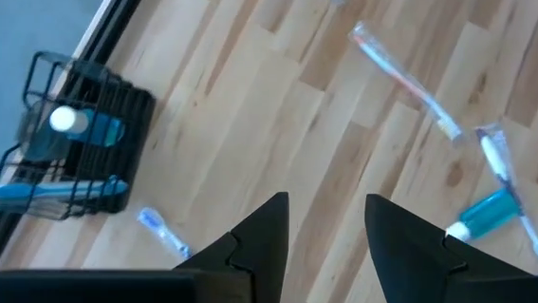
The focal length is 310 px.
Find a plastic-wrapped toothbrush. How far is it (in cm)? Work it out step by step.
Location: (368, 43)
Edge pixels: (354, 27), (459, 138)
Span in the image = √((459 − 354)² + (138 − 27)²) = 153 px
Real span ≈ 20.0 cm
Depth = focal length × real span ÷ span in the image = 310 × 20.0 ÷ 153 = 40.5 cm
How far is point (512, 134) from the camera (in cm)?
40.3
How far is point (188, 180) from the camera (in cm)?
38.8
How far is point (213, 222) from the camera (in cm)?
38.4
